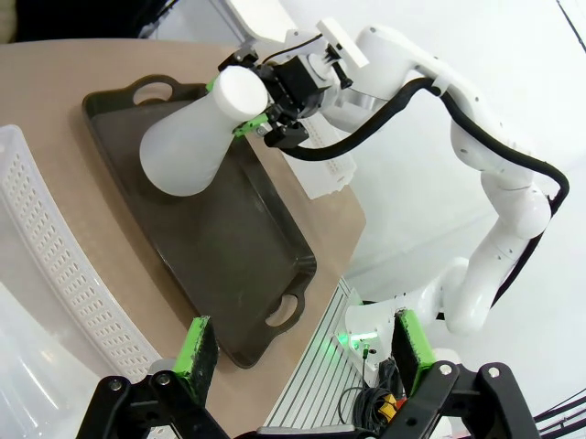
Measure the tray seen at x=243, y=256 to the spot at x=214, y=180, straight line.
Estimated: 125 millimeters.
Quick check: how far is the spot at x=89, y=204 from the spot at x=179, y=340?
Close to 182 millimeters.
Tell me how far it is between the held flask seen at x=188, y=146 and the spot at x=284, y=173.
Just about 368 millimeters.
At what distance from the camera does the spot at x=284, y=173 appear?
I'd estimate 692 millimeters.
